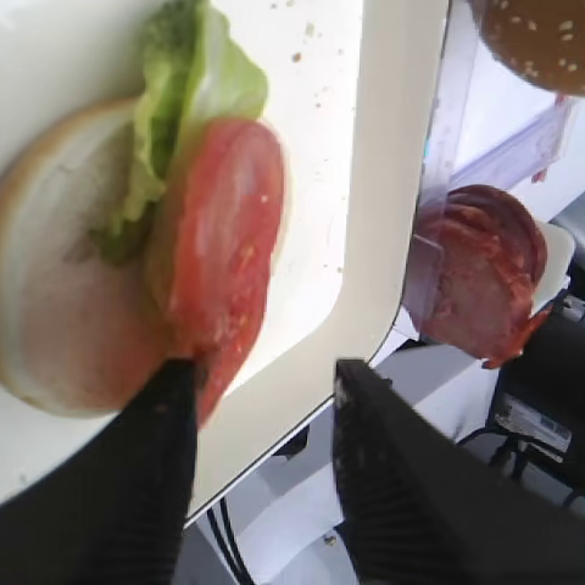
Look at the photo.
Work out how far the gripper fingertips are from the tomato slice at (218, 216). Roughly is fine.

Approx. 4 cm.

